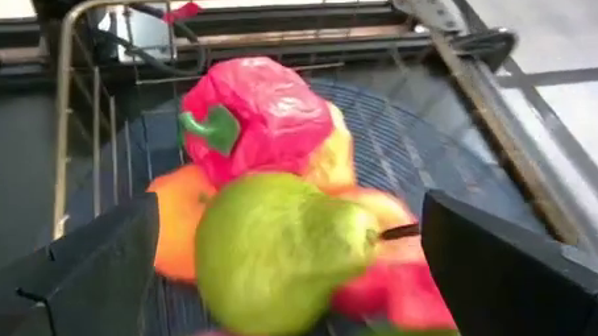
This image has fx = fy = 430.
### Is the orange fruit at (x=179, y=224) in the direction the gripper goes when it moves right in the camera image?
no

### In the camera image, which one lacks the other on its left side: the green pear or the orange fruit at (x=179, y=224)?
the orange fruit

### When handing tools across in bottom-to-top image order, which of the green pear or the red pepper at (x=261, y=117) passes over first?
the green pear

